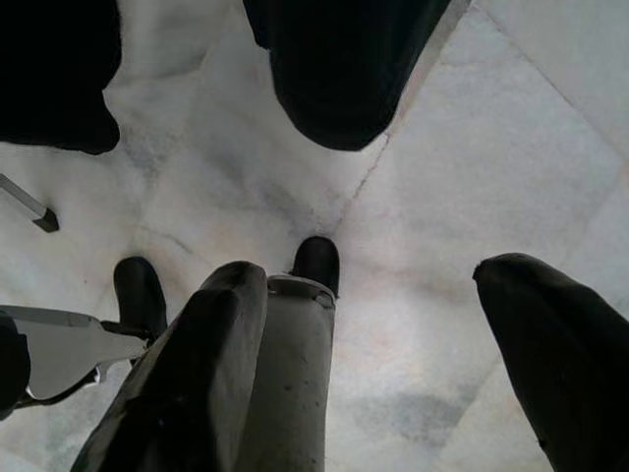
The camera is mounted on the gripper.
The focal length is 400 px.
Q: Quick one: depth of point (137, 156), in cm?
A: Roughly 61.4 centimetres.
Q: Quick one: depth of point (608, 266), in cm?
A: Roughly 61.4 centimetres.
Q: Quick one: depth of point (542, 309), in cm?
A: Roughly 7.5 centimetres.
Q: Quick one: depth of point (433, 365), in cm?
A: Roughly 63.3 centimetres.
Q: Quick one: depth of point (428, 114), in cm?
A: Roughly 58.8 centimetres.
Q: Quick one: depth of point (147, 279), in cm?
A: Roughly 61.3 centimetres.
